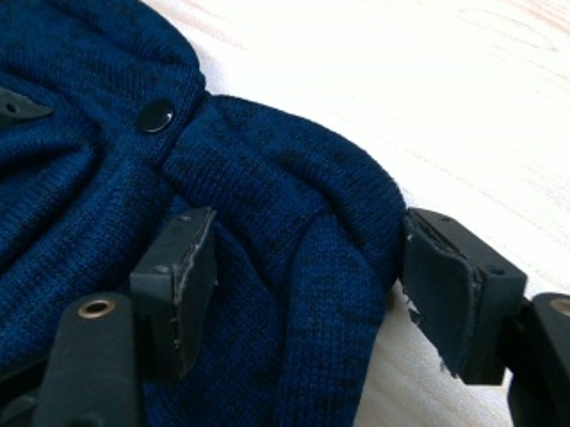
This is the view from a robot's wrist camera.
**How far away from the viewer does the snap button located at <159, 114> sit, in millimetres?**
101

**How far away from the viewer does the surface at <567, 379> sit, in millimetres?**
51

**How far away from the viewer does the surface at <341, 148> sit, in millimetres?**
95

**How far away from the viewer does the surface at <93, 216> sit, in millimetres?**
94

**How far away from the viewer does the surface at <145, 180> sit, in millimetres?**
93

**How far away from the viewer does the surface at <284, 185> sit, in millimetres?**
92

